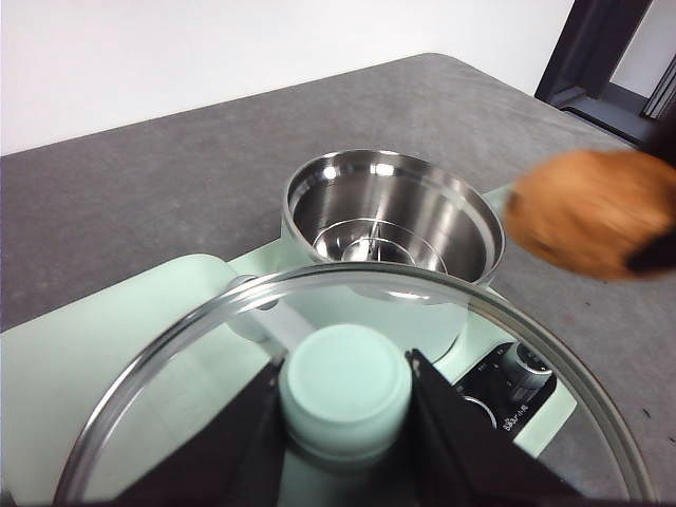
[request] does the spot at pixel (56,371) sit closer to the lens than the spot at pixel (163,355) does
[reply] No.
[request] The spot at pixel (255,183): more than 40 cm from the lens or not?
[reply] Yes.
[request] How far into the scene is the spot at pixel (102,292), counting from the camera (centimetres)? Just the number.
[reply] 32.0
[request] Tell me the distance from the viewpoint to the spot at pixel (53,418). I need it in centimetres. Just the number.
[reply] 25.2
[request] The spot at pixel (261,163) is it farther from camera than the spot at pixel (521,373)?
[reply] Yes.
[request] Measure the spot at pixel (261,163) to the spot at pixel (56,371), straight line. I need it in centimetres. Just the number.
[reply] 37.7
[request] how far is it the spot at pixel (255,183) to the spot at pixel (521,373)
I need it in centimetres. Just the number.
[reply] 36.1
